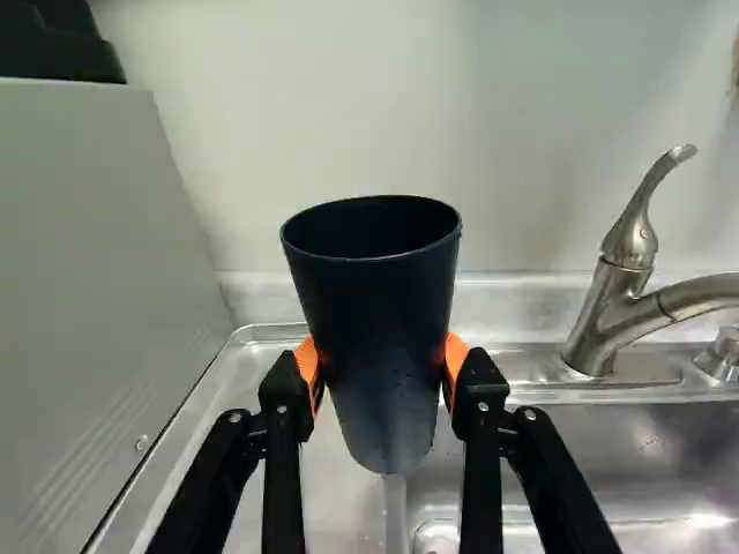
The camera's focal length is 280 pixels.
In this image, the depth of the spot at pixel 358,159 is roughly 339 mm.
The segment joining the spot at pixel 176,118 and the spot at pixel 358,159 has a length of 216 mm.
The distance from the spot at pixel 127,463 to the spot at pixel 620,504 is 576 mm.
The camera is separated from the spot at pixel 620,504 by 362 mm.
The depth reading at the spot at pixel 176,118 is 316 mm.
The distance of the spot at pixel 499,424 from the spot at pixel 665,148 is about 431 mm.
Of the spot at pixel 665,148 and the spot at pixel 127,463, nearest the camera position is the spot at pixel 127,463.
